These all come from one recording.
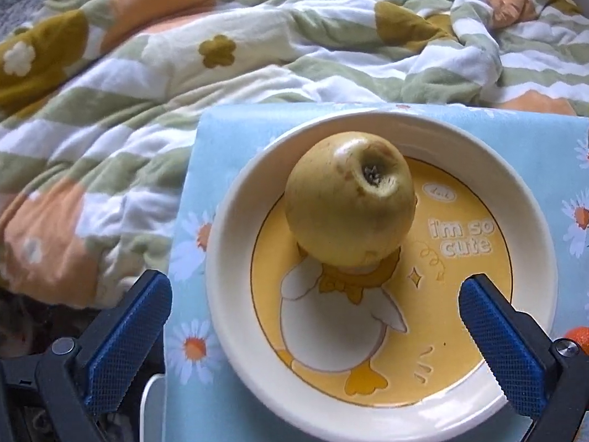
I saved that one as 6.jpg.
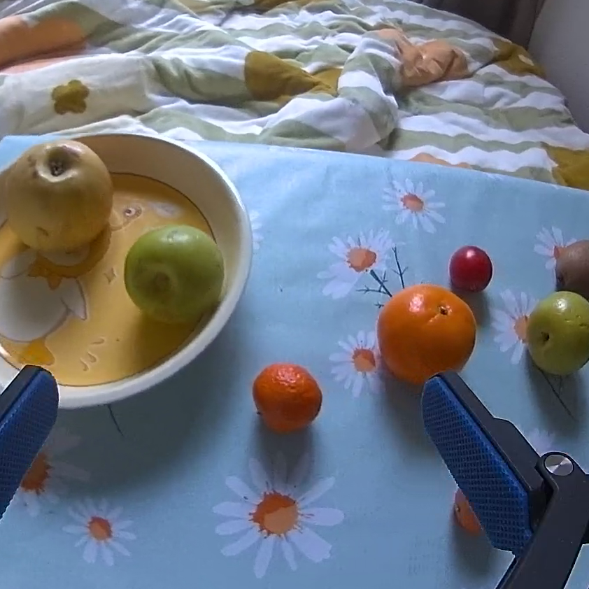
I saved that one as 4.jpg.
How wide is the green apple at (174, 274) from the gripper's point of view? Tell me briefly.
The green apple at (174, 274) measures 0.052 m across.
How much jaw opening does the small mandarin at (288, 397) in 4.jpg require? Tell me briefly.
Edge to edge, the small mandarin at (288, 397) in 4.jpg spans 0.032 m.
